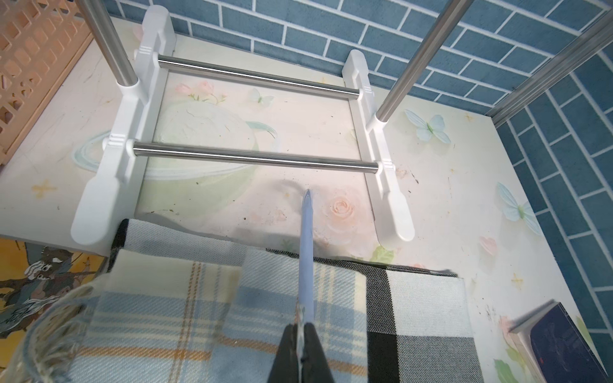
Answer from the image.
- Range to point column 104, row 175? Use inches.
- It's roughly 9.2 inches from the lens.
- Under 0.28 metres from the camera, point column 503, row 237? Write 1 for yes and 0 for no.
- 0
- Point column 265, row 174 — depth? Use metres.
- Its depth is about 0.330 metres.
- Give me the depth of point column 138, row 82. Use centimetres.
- That's 27.3 centimetres.
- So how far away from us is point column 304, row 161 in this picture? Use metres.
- It's about 0.314 metres away.
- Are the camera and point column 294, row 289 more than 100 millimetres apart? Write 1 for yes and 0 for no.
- 1
